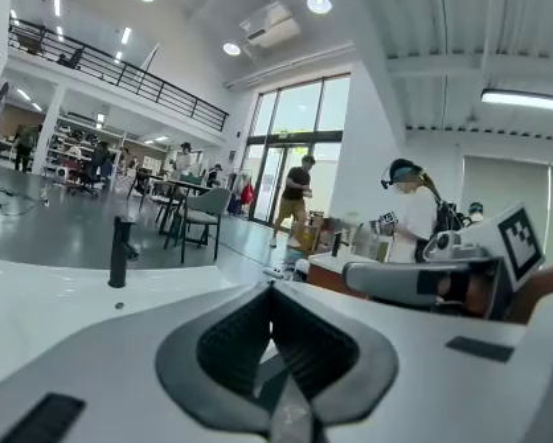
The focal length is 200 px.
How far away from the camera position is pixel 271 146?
5.487 m

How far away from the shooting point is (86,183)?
124.08 inches

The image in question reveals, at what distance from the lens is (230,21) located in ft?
11.901

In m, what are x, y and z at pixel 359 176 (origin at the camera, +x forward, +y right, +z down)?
(3.742, 1.652, -0.858)

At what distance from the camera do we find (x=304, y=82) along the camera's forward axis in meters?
4.848

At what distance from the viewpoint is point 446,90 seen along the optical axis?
1.777 meters

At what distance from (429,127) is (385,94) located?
5.231ft

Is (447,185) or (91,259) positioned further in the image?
(447,185)

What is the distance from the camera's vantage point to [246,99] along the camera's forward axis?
5.690 m

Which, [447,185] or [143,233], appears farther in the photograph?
[447,185]

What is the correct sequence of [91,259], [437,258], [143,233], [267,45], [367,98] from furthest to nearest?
[267,45] → [367,98] → [143,233] → [91,259] → [437,258]

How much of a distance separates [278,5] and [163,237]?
5.176m

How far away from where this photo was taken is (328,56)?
12.449ft

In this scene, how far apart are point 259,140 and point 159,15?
470.7cm

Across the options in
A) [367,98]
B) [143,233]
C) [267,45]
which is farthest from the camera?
[267,45]

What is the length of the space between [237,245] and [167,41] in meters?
5.839

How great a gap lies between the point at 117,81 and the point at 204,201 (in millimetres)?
5128

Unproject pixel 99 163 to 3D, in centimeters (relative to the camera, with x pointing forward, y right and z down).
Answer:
(308.5, -355.6, -102.9)

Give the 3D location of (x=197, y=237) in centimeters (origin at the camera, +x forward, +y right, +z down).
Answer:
(257.0, -103.9, 23.0)

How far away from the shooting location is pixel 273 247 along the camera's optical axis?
336.4cm

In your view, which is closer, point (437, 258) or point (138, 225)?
point (437, 258)

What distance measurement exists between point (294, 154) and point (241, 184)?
5.656 feet

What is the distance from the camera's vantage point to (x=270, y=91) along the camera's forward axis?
5.611 meters
